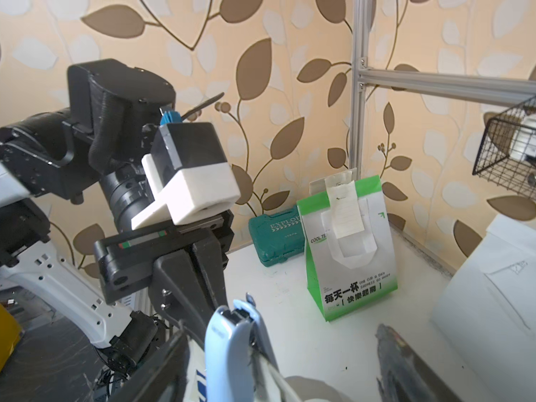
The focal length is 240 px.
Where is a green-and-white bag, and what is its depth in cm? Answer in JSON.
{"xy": [350, 262], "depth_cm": 53.3}
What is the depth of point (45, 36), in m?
0.466
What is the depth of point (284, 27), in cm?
61.8
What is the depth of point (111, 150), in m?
0.205
